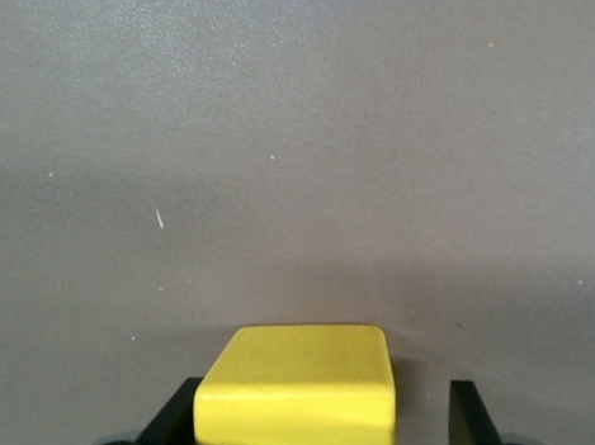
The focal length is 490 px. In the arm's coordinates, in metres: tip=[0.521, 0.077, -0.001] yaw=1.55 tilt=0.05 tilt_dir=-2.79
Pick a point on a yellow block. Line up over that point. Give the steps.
Yellow block: pixel (300, 416)
Where the gripper would land: (334, 399)
Error right in the image ≈ -0.005 m
Error up in the image ≈ 0.016 m (measured in the arm's xy plane; from this camera angle, the point appears below the landing spot)
Image right, in the arm's axes = (cos(yaw), sin(yaw)) = (cos(1.55), sin(1.55)) = (0.021, 1.000)
Image up, in the arm's axes = (-sin(yaw), cos(yaw)) = (-1.000, 0.021)
Move = error right × image right + error up × image up = -0.005 × (0.021, 1.000) + 0.016 × (-1.000, 0.021) = (-0.016, -0.005) m
New position = tip + move = (0.521, 0.077) + (-0.016, -0.005) = (0.505, 0.072) m
Length of the move = √((-0.016)² + (-0.005)²) = 0.017 m
Already lined up (within 0.02 m)? 0.017 < 0.02, so yes
